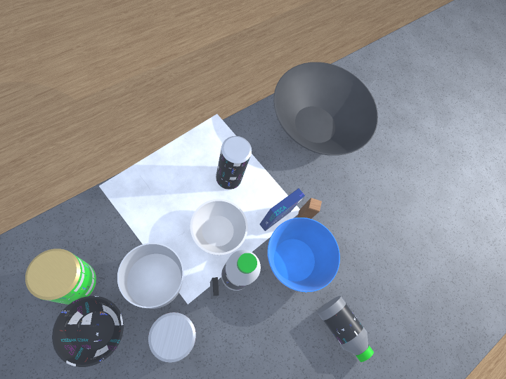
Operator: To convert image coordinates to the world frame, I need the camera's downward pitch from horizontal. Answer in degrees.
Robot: 67
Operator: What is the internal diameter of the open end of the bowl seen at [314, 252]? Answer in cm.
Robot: 13.0
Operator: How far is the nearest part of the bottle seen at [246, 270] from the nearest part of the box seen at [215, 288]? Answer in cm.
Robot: 1.3
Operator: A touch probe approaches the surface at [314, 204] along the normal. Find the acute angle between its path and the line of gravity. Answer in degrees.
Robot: 1
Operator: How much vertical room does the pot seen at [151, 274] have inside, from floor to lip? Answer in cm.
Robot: 7.1
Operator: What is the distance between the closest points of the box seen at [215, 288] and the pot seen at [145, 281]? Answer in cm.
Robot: 4.7
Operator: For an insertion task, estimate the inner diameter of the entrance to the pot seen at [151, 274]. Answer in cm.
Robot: 9.9
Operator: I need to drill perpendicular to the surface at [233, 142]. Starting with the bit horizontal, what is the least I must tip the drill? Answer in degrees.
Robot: 90
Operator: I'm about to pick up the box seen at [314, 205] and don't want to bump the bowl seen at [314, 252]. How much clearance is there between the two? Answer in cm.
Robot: 1.6
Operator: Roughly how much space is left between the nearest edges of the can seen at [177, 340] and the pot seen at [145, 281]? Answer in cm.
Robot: 1.7
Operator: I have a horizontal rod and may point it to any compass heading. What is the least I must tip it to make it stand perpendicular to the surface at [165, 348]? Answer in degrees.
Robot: 90
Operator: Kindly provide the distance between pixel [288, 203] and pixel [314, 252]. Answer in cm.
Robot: 13.5
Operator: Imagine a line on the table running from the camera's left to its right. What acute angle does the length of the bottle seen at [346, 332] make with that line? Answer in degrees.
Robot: 54
